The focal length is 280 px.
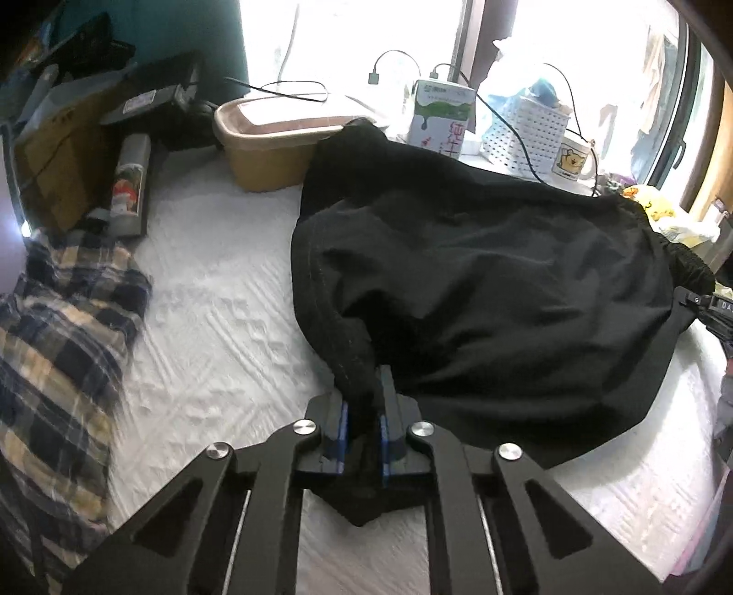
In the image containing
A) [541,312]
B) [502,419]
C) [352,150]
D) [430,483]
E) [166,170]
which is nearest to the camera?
[430,483]

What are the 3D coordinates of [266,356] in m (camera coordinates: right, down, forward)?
(-0.046, 0.025, 0.127)

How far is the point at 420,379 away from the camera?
122mm

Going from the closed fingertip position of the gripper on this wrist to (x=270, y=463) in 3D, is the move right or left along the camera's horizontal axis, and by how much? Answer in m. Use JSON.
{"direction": "left", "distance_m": 0.024}

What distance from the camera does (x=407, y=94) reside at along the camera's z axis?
217 millimetres

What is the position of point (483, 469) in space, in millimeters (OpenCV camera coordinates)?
(33, 45, 63)

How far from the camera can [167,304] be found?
0.447ft

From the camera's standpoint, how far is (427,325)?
134 millimetres

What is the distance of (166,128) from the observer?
0.535ft

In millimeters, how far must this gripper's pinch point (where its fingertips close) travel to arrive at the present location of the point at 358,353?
27

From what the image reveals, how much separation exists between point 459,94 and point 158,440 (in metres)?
0.341

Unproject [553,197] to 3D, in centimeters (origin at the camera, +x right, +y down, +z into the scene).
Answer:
(18.6, -10.5, 21.6)

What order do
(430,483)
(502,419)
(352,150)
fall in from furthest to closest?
(352,150), (502,419), (430,483)

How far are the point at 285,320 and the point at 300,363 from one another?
2.6cm

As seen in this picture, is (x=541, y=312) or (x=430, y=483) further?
(x=541, y=312)

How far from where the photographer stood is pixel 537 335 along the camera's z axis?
133 mm

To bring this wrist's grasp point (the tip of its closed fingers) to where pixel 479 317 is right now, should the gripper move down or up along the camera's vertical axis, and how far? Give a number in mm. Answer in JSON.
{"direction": "up", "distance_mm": 28}

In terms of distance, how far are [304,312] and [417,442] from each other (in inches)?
3.01

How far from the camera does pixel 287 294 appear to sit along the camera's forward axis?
152mm

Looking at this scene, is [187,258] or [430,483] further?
[187,258]

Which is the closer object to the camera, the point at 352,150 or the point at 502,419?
the point at 502,419

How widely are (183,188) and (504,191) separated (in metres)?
0.297

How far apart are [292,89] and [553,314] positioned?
334 millimetres

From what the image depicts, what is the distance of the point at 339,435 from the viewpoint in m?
0.078

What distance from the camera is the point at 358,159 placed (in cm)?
19.0

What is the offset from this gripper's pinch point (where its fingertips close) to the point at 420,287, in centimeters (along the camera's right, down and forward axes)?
(3.0, -4.4, 1.6)

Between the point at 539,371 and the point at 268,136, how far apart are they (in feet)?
0.750
